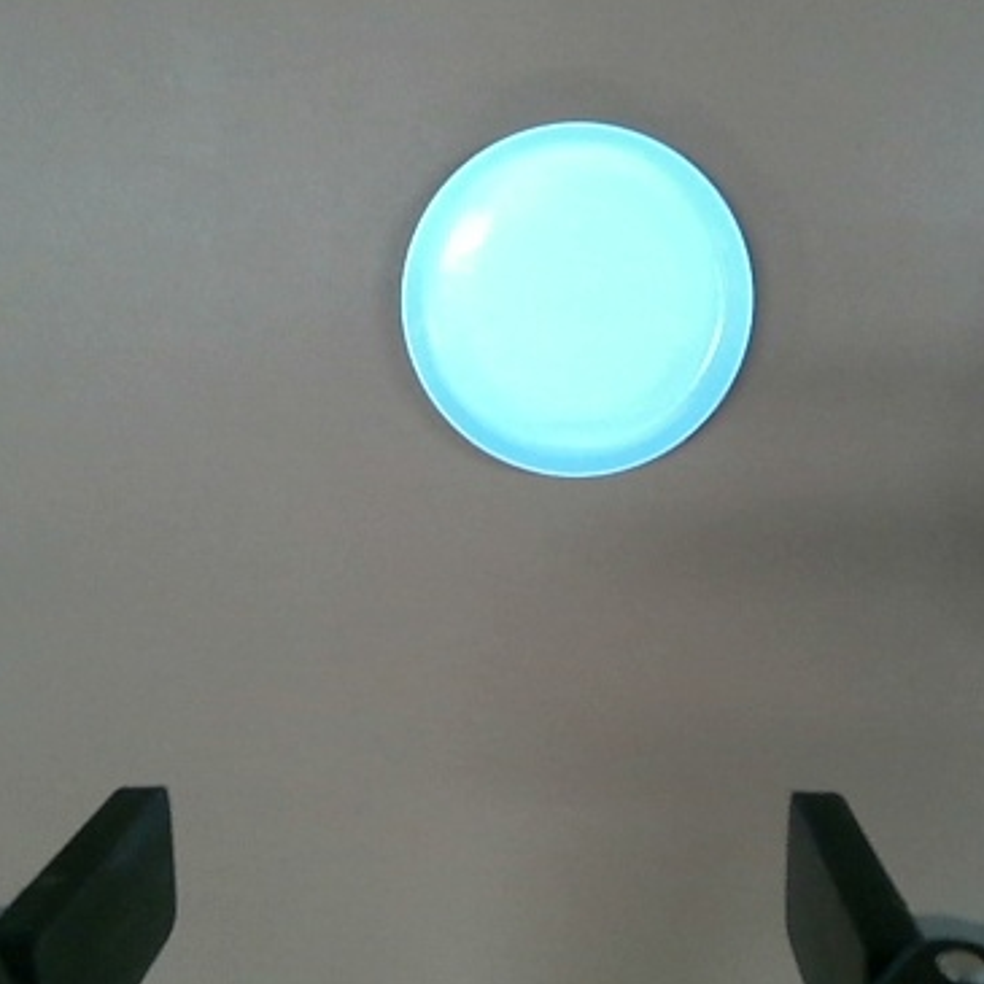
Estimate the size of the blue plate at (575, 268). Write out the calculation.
Physical size ≈ 18.5 cm
Edges: (453, 423), (701, 176)
Apparent size = √((701 - 453)² + (423 - 176)²) = 350 px
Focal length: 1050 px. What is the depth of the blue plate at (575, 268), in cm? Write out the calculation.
Depth = focal length · physical size / apparent size = 1050 · 18.5 / 350 = 55.5 cm
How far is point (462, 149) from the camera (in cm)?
55.7
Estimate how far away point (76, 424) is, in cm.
58.5
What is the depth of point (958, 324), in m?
0.566
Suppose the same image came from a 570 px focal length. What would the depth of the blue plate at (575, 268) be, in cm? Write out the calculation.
Depth = focal length · physical size / apparent size = 570 · 18.5 / 350 = 30.1 cm
